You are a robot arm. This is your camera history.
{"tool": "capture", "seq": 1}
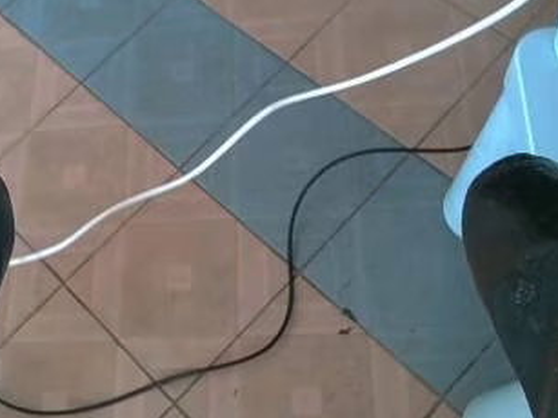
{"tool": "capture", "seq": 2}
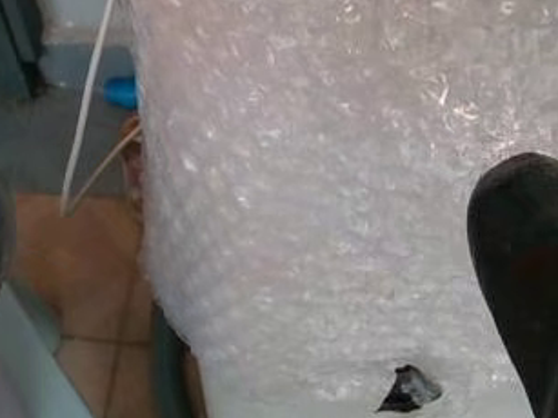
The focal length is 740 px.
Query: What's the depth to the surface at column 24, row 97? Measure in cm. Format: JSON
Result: {"result_cm": 97}
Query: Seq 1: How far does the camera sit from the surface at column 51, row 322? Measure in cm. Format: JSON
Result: {"result_cm": 85}
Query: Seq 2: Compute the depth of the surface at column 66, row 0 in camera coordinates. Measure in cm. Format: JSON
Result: {"result_cm": 90}
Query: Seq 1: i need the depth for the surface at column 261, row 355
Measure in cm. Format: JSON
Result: {"result_cm": 82}
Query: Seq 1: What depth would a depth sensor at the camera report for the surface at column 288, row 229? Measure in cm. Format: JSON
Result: {"result_cm": 86}
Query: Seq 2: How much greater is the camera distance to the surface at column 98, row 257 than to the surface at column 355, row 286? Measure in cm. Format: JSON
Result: {"result_cm": 64}
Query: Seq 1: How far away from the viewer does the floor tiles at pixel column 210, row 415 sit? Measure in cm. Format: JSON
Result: {"result_cm": 80}
